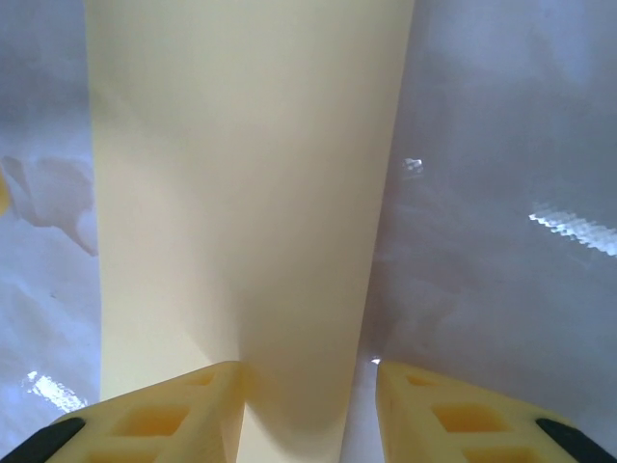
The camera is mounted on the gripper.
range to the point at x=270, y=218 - 0.09 metres
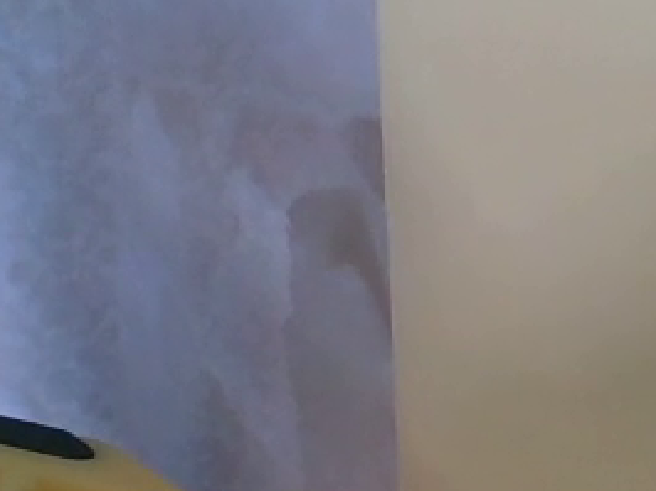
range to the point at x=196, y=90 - 0.11 metres
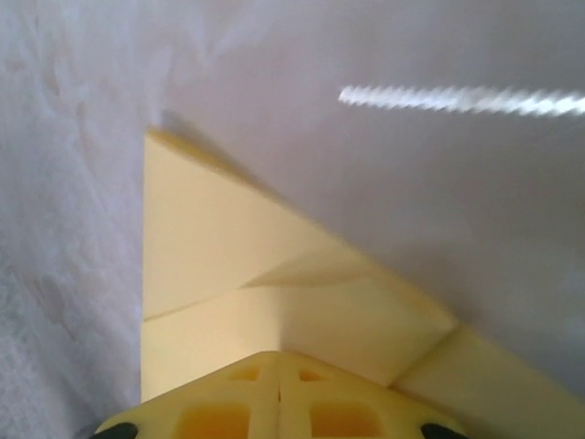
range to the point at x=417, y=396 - 0.07 metres
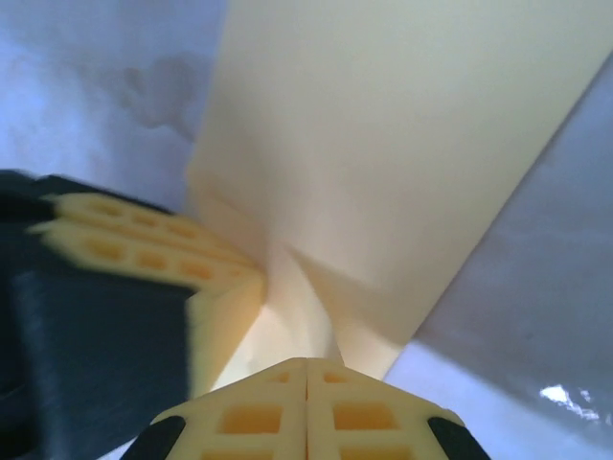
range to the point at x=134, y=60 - 0.14 metres
